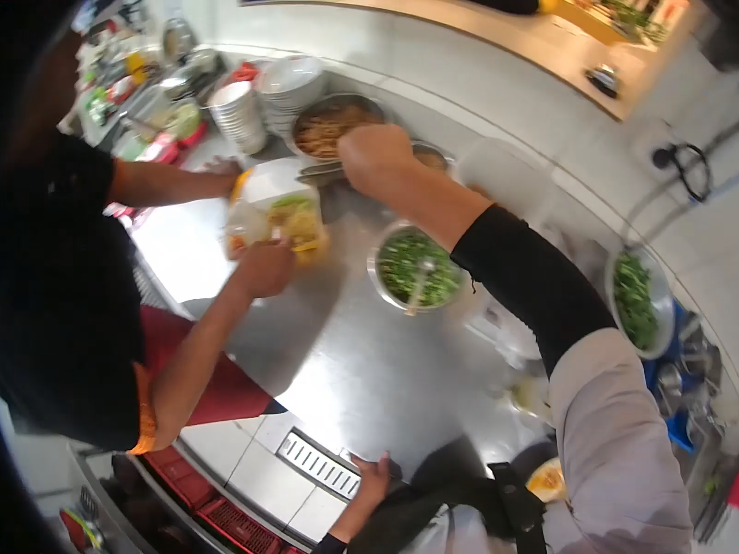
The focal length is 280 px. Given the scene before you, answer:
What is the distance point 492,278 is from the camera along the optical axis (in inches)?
9.80

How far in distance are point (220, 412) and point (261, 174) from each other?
0.601 m

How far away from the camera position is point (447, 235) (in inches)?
9.65

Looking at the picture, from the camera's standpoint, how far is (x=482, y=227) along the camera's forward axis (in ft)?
0.807

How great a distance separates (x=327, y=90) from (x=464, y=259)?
56.6 centimetres

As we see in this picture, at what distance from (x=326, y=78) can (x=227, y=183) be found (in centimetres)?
32.9

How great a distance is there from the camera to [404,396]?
1.590 feet

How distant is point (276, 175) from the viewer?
58.9 cm

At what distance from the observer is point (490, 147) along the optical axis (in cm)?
45.6

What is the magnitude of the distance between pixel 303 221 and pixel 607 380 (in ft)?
1.768

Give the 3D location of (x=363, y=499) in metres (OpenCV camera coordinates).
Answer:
(-0.027, 0.373, 0.372)

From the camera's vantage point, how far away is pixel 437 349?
1.688 feet

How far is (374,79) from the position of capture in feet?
1.704

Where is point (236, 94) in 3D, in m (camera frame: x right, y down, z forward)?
(-0.315, -0.404, 0.487)

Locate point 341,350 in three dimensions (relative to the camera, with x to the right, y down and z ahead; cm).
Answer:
(-5.4, 13.6, 51.8)

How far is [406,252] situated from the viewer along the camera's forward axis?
54.2cm
